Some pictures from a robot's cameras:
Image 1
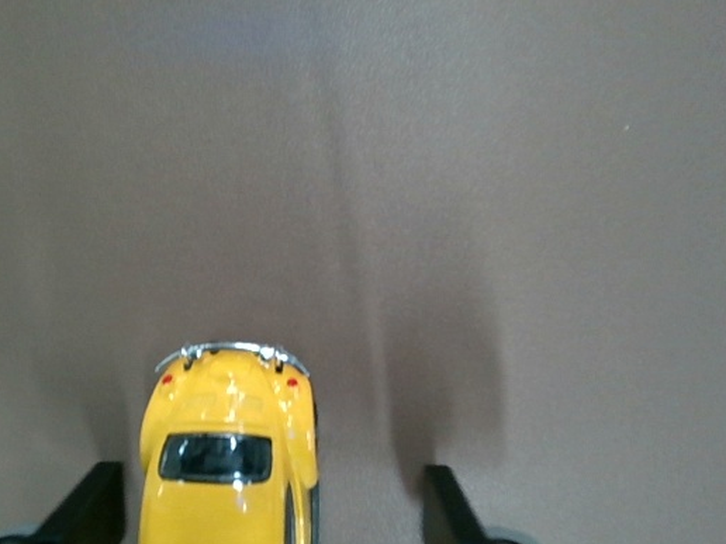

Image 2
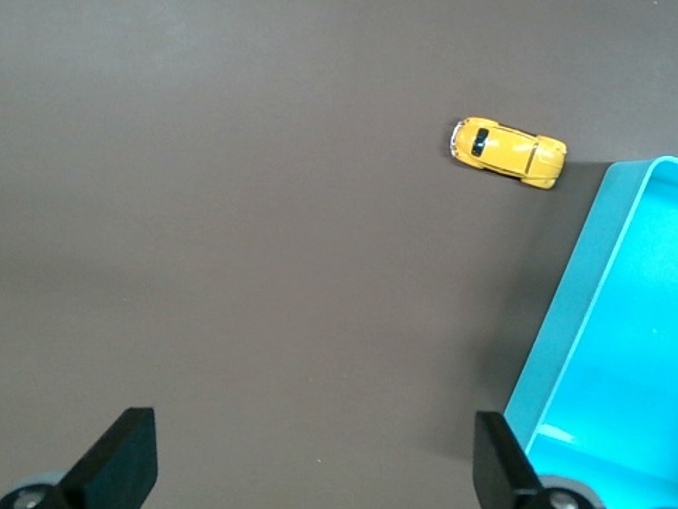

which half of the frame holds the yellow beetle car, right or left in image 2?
right
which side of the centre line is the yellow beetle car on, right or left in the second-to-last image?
left
